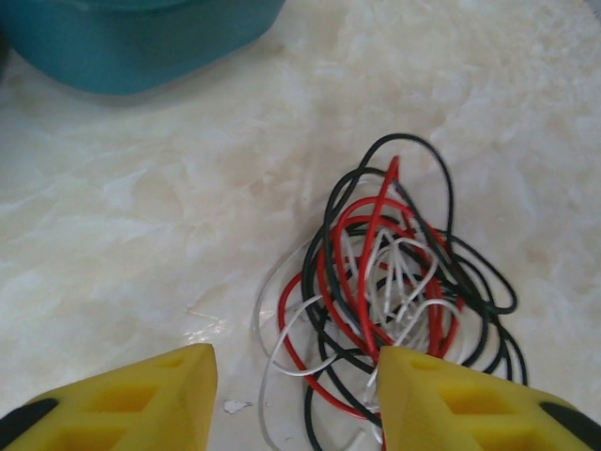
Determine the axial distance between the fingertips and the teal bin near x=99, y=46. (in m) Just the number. 0.075
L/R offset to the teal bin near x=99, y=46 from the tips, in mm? 71 to the left
